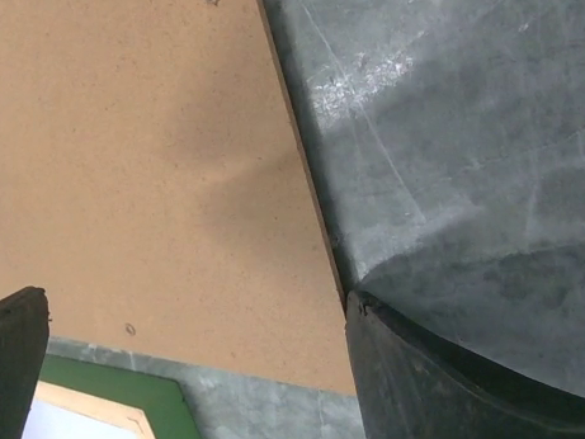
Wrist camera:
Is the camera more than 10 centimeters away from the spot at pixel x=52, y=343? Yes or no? yes
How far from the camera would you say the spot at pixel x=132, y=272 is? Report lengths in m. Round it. 0.21 meters
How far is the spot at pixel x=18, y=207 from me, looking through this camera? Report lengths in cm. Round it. 24 centimeters
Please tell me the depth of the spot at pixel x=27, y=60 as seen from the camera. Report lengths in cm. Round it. 19 centimeters
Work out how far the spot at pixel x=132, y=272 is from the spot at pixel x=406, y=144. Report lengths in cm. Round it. 12 centimeters
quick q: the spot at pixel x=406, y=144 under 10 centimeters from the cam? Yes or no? no
